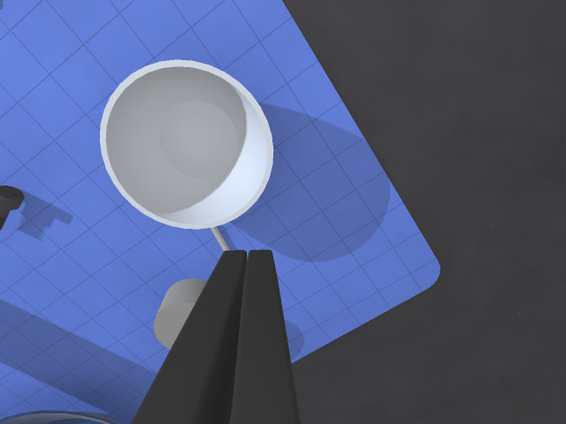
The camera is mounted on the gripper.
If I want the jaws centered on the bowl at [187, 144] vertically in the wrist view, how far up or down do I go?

up: 27 mm

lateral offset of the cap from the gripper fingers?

left: 57 mm

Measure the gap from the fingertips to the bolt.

178 mm

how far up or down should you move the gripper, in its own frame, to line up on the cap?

down: 76 mm

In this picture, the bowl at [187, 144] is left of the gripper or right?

left

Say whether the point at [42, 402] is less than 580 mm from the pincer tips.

yes

